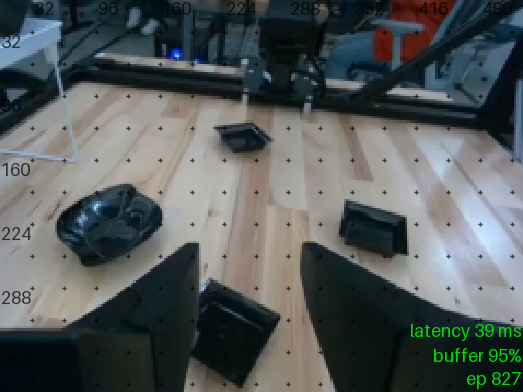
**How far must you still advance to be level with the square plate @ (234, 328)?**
107 millimetres

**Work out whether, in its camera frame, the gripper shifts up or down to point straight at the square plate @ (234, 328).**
Down

